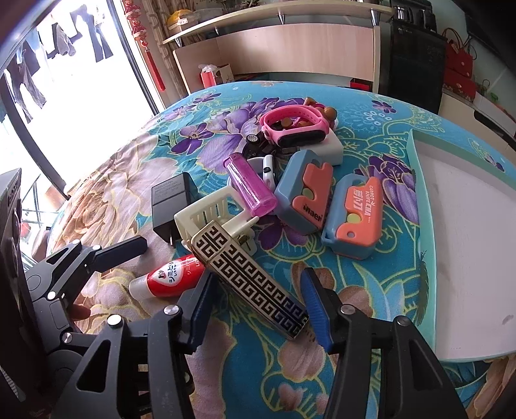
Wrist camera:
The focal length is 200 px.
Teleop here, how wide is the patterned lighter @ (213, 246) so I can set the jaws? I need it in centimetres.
2.0 centimetres
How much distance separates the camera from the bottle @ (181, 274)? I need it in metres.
0.126 metres
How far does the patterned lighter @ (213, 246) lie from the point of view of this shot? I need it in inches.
4.1 inches
